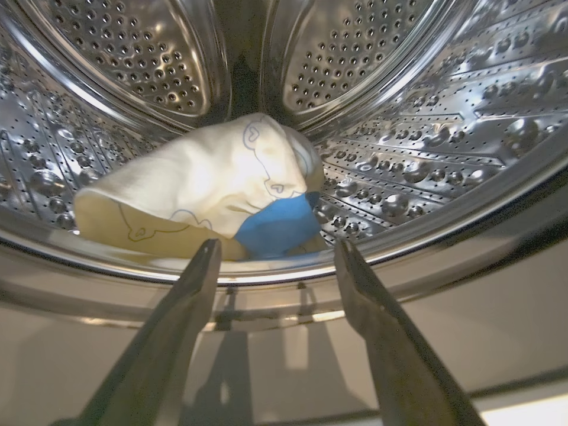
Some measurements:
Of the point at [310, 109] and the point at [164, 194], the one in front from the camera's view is the point at [164, 194].
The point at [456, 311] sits one hundred twenty-nine millimetres from the camera.
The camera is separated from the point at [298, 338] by one hundred fifty-two millimetres.
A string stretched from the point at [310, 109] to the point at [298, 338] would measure three hundred four millimetres.
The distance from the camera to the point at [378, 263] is one hundred sixty-three millimetres.
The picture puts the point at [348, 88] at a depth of three hundred fifty-four millimetres.
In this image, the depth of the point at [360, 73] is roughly three hundred forty-one millimetres.
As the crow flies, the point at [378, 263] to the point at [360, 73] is two hundred sixty-eight millimetres.
